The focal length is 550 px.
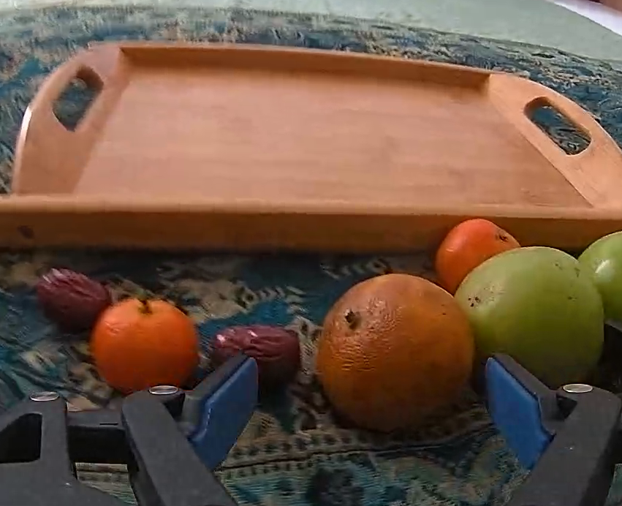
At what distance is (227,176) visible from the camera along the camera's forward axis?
28.9 cm

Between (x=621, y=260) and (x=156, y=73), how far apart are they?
36.1cm

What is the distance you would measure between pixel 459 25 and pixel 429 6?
0.138m

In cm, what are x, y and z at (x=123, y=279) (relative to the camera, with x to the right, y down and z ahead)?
(-8.0, 1.2, 22.4)

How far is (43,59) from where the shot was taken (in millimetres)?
435

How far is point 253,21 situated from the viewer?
59.9cm

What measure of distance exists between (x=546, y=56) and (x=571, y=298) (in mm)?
620

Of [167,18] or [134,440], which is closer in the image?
[134,440]

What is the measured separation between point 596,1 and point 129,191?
187.4 cm

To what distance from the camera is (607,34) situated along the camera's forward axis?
96.3 centimetres

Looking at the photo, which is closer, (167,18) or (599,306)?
(599,306)

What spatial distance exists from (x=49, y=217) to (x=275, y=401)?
0.414ft

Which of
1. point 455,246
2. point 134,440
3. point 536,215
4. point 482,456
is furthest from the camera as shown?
point 536,215

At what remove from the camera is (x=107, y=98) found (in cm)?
34.4

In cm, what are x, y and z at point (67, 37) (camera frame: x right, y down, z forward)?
(-26.4, -22.2, 50.6)

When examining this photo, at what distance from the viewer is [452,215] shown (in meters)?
0.243

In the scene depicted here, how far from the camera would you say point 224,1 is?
0.711 m

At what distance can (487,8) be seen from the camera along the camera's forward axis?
3.160ft

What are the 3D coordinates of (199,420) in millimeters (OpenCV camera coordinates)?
(-22, 32, 101)

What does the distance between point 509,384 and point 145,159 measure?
24.3 centimetres

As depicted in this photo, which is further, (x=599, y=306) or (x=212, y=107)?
(x=212, y=107)

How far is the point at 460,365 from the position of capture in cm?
16.3

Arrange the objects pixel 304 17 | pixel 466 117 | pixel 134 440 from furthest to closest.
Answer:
pixel 304 17
pixel 466 117
pixel 134 440
